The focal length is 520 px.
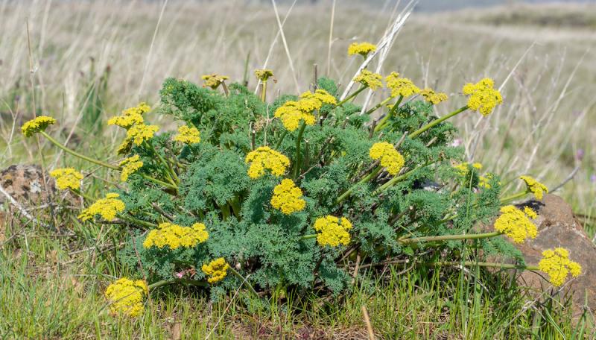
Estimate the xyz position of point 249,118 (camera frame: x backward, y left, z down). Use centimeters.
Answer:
(-255, 24, -25)

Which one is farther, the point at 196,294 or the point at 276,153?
the point at 196,294

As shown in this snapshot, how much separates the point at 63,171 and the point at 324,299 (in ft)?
4.23

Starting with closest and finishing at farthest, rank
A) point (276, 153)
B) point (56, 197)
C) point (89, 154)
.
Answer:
point (276, 153)
point (56, 197)
point (89, 154)

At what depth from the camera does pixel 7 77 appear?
17.4ft

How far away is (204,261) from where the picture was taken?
2.13 metres

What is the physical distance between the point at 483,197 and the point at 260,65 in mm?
2379

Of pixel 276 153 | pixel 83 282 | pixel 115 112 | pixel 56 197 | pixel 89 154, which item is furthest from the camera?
pixel 115 112

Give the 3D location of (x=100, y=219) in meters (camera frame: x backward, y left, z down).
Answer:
(-2.79, 1.06, 0.27)

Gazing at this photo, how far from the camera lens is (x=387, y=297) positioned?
2334mm

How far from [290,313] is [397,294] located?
511mm

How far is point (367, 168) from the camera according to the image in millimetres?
2309

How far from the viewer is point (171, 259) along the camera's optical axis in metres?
2.14

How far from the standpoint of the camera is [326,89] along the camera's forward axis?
99.2 inches

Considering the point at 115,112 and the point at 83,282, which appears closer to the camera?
the point at 83,282

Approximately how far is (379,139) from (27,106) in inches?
149

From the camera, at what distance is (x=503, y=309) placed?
7.86 feet

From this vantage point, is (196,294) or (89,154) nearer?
(196,294)

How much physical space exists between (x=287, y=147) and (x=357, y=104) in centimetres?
56

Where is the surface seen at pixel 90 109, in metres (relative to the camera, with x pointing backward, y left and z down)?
(-4.49, 1.80, -0.52)

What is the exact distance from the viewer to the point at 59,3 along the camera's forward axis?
11070 mm

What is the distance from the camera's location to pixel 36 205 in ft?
9.70

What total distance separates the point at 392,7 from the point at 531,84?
11619 millimetres
